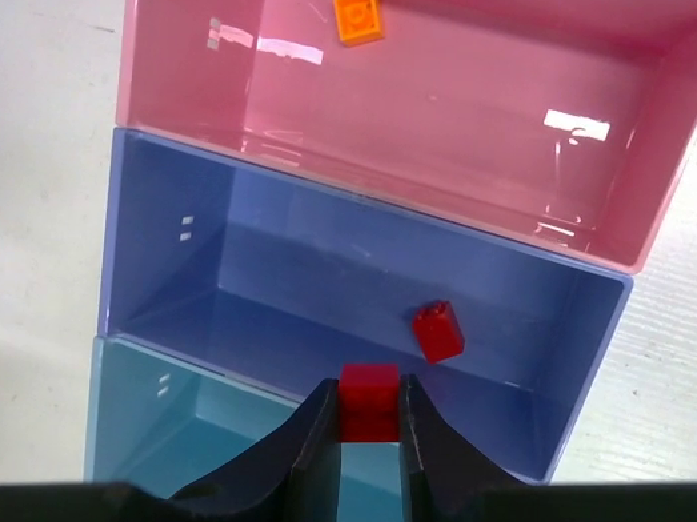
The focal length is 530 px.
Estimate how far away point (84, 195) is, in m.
0.260
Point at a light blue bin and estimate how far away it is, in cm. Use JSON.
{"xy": [161, 422], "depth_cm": 24.9}
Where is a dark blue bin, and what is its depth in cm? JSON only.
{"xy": [295, 276], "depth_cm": 24.4}
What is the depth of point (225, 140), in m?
0.216
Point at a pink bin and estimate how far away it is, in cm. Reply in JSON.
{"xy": [521, 76], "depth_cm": 20.1}
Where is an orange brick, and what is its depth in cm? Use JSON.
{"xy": [357, 16], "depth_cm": 20.1}
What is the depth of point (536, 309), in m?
0.224
